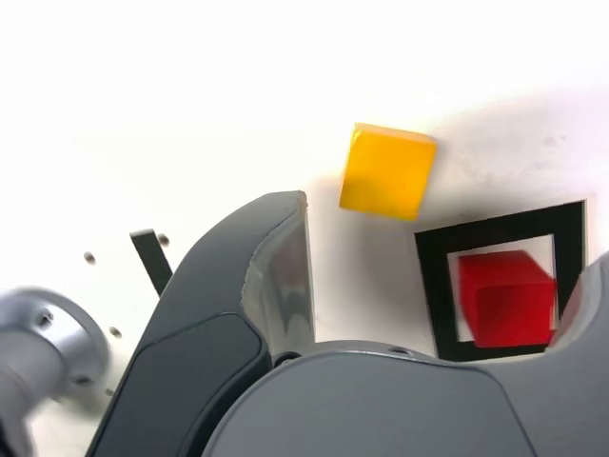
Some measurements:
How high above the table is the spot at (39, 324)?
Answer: Its height is 1.9 cm.
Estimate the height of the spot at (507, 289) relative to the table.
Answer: It's 3.7 cm up.
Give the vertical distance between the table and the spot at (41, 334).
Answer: Its height is 2.2 cm.
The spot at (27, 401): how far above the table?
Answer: It's 5.8 cm up.
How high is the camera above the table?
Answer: It's 22.4 cm up.
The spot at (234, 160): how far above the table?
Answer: It's 0.0 cm up.
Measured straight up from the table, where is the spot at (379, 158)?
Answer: Its height is 4.0 cm.
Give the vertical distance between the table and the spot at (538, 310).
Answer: It's 3.9 cm up.
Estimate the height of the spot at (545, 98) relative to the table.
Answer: Its height is 0.0 cm.
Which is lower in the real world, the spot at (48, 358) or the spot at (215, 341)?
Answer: The spot at (48, 358) is lower.
